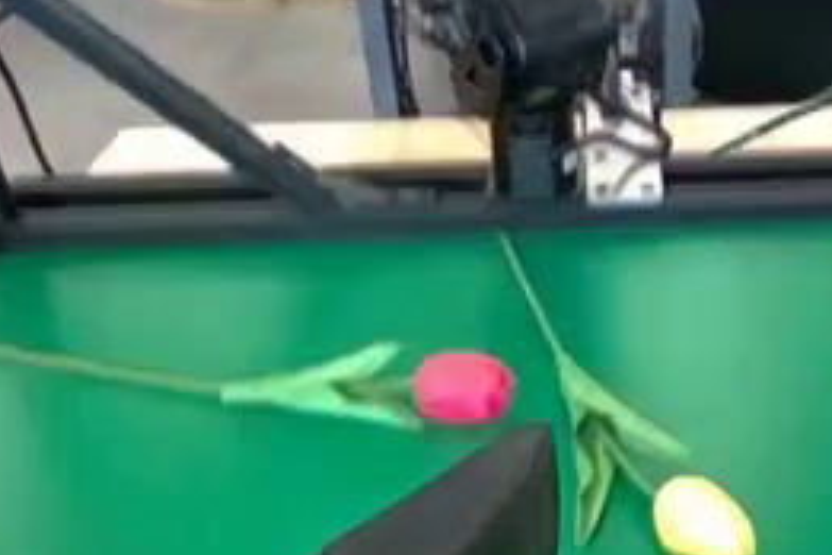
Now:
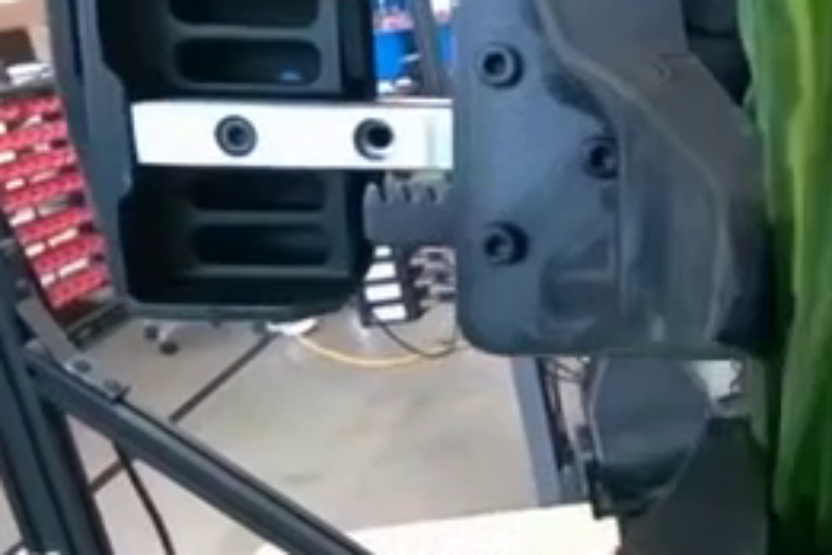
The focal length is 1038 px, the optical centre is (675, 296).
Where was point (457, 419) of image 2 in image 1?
[292, 74]
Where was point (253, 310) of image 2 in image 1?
moved
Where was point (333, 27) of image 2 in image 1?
moved
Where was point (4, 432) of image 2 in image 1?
out of view
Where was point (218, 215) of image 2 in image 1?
out of view
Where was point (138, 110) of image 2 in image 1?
out of view
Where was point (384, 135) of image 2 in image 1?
out of view
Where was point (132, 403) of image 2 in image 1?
out of view
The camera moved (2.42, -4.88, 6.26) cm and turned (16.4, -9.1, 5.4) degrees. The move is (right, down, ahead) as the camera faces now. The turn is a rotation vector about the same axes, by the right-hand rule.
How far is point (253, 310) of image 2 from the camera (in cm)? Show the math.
Same point in image 1: it moved, so can't triangulate
Depth by eye ≈ 15.5 cm
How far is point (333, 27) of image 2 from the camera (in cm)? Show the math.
Same point in image 1: it moved, so can't triangulate
Depth by eye ≈ 15.1 cm
